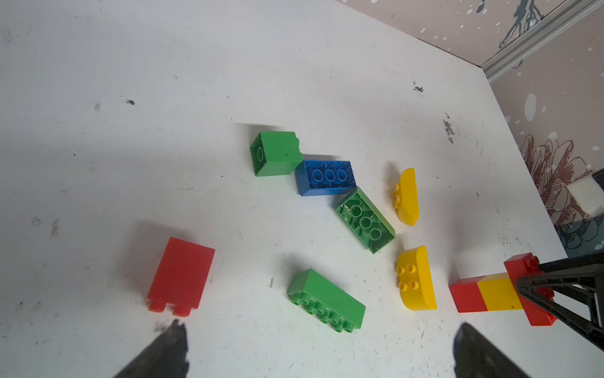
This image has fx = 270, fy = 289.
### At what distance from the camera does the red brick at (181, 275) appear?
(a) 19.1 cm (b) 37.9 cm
a

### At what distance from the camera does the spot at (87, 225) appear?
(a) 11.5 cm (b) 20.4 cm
b

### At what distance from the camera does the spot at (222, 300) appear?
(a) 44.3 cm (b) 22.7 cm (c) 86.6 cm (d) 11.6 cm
b

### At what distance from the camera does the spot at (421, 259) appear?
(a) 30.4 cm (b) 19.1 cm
a

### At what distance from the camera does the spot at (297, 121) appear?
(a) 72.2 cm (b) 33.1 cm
b

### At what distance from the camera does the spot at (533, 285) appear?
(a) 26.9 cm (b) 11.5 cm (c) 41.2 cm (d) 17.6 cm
a

